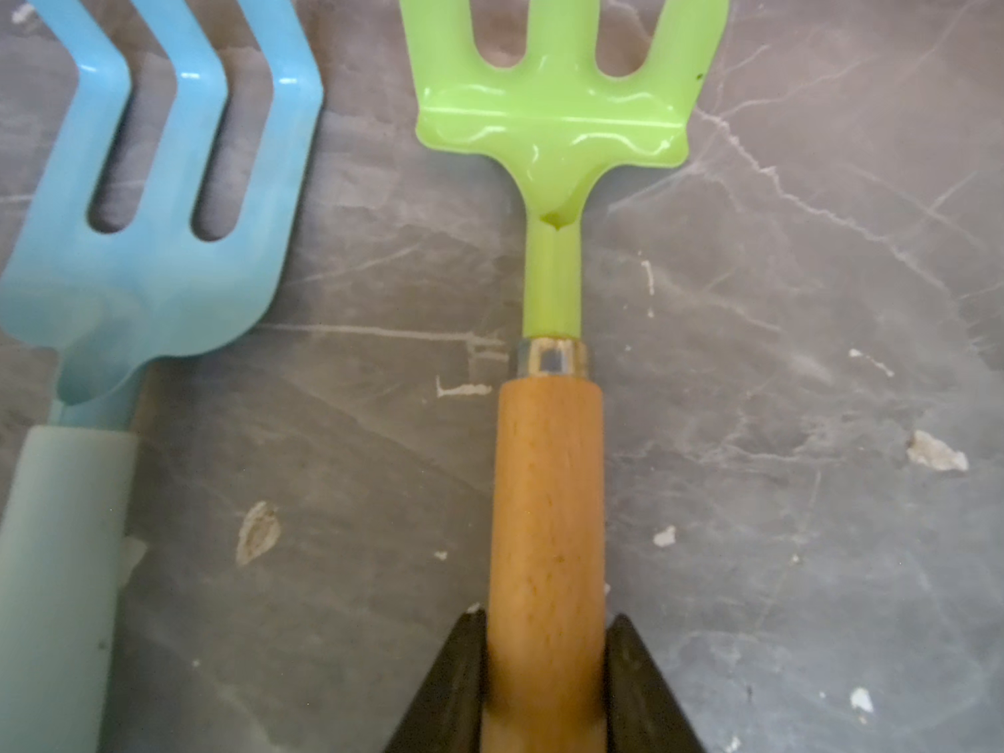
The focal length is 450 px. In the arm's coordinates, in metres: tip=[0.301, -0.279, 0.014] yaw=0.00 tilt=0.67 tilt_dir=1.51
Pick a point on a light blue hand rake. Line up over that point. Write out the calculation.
Light blue hand rake: pixel (126, 297)
Where the gripper would land: (536, 639)
Offset right in the image ≈ -0.099 m
Offset up in the image ≈ 0.072 m
Image right, in the arm's axes = (cos(yaw), sin(yaw)) = (cos(0.00), sin(0.00)) = (1.000, 0.000)
Image up, in the arm's axes = (-sin(yaw), cos(yaw)) = (0.000, 1.000)
Move = offset right * image right + offset up * image up = -0.099 * (1.000, 0.000) + 0.072 * (0.000, 1.000) = (-0.099, 0.072) m
Goal = tip + move = (0.301, -0.279) + (-0.099, 0.072) = (0.202, -0.207) m
Distance to move = sqrt((-0.099)^2 + 0.072^2) = 0.122 m
Lined up before moving (within 0.02 m)? 0.122 >= 0.02, so no
